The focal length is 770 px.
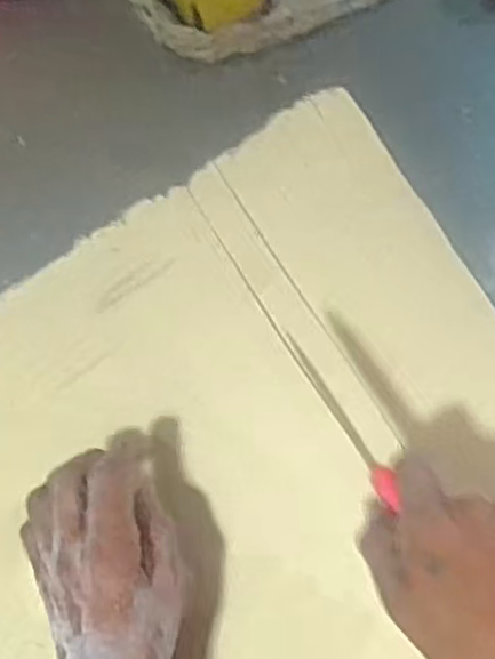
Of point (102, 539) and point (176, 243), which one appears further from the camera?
point (176, 243)

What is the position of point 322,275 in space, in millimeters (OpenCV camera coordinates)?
(50, -34, 509)

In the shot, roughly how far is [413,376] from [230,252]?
0.476 ft

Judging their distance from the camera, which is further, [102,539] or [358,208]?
[358,208]

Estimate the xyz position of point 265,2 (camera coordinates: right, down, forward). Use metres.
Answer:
(0.013, -0.221, 0.552)

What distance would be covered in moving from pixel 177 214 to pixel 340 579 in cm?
26.3

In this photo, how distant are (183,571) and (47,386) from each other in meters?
0.15

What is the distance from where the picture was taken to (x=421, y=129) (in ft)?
1.78

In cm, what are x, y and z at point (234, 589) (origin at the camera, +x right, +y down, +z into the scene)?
(-0.8, 16.7, 47.5)

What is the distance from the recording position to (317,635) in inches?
18.38

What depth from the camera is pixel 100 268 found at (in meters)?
0.52

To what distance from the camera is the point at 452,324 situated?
0.49 metres

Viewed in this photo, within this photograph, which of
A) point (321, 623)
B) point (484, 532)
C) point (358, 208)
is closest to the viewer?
point (484, 532)

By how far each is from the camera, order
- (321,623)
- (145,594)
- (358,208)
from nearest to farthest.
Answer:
(145,594)
(321,623)
(358,208)

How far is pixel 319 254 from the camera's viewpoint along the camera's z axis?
0.51 meters

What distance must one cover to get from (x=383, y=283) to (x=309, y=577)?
197mm

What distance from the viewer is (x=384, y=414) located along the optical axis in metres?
0.48

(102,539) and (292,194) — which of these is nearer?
(102,539)

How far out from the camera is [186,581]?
18.92 inches

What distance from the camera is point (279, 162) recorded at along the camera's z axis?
1.729ft

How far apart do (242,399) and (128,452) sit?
3.74 inches

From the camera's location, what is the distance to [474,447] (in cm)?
47.8

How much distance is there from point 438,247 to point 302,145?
0.11 meters
